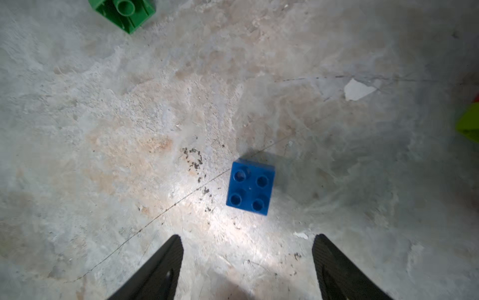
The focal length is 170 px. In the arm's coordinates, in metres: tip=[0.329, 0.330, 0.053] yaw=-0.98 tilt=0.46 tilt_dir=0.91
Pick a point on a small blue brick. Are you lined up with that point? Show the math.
Small blue brick: at (251, 178)
Going straight down, the gripper lands at: (253, 210)
Gap right in the picture ≈ 0.001 m
Gap up in the picture ≈ 0.029 m
Picture right, in the arm's axes = (cos(yaw), sin(yaw)) = (cos(-0.98), sin(-0.98)) = (0.557, -0.830)
Picture up, in the arm's axes = (-sin(yaw), cos(yaw)) = (0.830, 0.557)
Move = gap right · picture right + gap up · picture up = 0.001 · (0.557, -0.830) + 0.029 · (0.830, 0.557) = (0.025, 0.015) m
Goal = tip + move = (0.329, 0.330) + (0.025, 0.015) = (0.354, 0.345) m
Distance to move = √(0.025² + 0.015²) = 0.029 m
Lined up (within 0.02 m)? 0.029 ≥ 0.02, so no
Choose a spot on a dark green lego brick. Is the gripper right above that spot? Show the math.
Dark green lego brick: at (128, 13)
Going straight down, the gripper lands at: (253, 210)
Gap right in the picture ≈ -0.101 m
Gap up in the picture ≈ 0.151 m
Picture right, in the arm's axes = (cos(yaw), sin(yaw)) = (cos(-0.98), sin(-0.98)) = (0.557, -0.830)
Picture up, in the arm's axes = (-sin(yaw), cos(yaw)) = (0.830, 0.557)
Move = gap right · picture right + gap up · picture up = -0.101 · (0.557, -0.830) + 0.151 · (0.830, 0.557) = (0.069, 0.168) m
Goal = tip + move = (0.329, 0.330) + (0.069, 0.168) = (0.398, 0.498) m
Distance to move = √(0.069² + 0.168²) = 0.182 m
Lined up (within 0.02 m)? 0.182 ≥ 0.02, so no
